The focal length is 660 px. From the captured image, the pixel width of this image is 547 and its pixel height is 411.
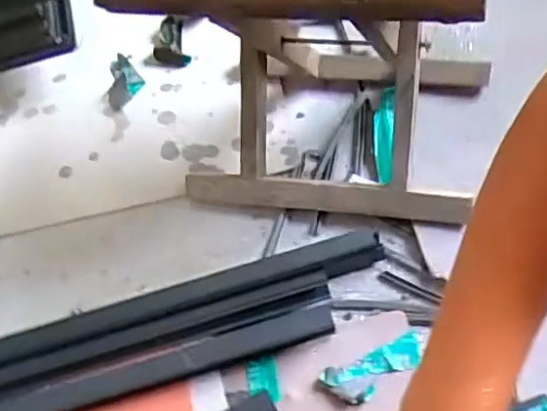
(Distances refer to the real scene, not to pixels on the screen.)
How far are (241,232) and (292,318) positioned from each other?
16.3cm

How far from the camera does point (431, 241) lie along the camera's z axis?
67.5 centimetres

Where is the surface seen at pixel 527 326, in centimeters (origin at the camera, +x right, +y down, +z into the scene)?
(13.0, 6.2, 32.2)

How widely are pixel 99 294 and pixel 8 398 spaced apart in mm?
138

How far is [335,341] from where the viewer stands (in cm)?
62.7

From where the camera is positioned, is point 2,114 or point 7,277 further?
point 2,114

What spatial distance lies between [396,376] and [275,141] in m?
0.347

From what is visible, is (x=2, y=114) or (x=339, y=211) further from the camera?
(x=2, y=114)

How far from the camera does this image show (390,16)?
0.516 m

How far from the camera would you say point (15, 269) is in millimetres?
753

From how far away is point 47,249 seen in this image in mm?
763

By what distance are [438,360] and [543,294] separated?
6.5 cm

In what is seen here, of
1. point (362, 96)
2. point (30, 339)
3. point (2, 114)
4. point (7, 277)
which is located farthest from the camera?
point (2, 114)

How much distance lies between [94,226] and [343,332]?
32.4 cm

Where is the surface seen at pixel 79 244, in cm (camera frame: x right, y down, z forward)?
(-21.3, 4.5, 76.0)

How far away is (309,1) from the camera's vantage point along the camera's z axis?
1.749 ft

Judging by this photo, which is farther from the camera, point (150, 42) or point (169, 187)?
point (150, 42)

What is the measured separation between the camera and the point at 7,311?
28.44 inches

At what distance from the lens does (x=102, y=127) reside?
877mm

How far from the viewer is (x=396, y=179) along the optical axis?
68.3 cm

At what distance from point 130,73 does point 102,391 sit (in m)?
0.476

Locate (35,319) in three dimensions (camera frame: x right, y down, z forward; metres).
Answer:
(-0.246, 0.121, 0.715)

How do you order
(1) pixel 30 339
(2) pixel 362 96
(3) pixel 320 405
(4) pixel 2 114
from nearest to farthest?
(3) pixel 320 405
(1) pixel 30 339
(2) pixel 362 96
(4) pixel 2 114
